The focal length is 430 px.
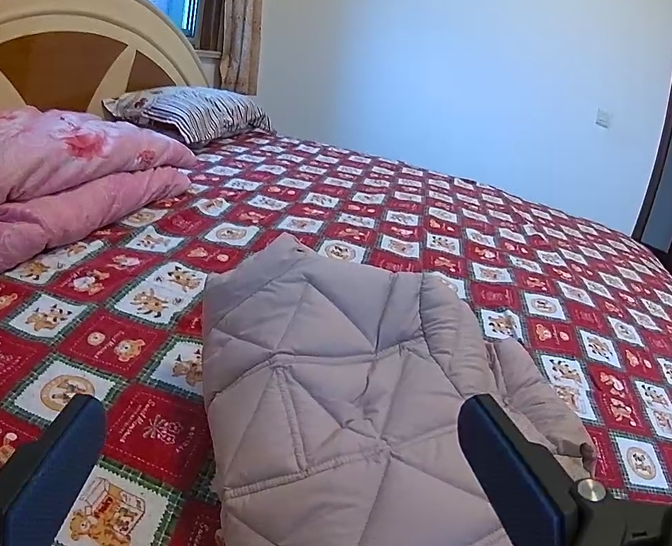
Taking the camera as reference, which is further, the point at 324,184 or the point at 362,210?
the point at 324,184

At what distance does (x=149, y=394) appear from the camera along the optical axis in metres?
0.355

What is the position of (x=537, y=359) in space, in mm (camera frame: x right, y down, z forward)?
(291, 122, 556)

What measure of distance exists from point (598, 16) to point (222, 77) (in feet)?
7.003

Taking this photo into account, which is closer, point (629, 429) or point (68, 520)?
point (68, 520)

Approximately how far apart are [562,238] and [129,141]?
115.3 centimetres

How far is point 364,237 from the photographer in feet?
2.586

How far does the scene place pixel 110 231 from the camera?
0.651 metres

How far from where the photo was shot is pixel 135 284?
50.9 centimetres

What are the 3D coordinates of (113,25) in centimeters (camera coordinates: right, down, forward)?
(-66.3, -77.9, 103.0)

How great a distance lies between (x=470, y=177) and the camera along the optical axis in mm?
2294

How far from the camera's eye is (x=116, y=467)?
0.900 ft

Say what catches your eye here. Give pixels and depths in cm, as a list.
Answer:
- quilted lilac jacket (365,461): 23.8 cm
- folded pink quilt (33,178): 50.2 cm
- headboard (54,31): 81.9 cm
- striped pillow (192,116): 115.8 cm
- bed (587,281): 86.3 cm

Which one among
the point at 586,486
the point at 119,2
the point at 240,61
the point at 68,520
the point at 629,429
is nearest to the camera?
the point at 586,486

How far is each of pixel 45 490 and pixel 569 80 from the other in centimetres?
260.6

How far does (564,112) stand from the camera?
2049mm

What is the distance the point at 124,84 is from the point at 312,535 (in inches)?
56.48

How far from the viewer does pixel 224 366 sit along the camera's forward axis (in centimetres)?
29.7
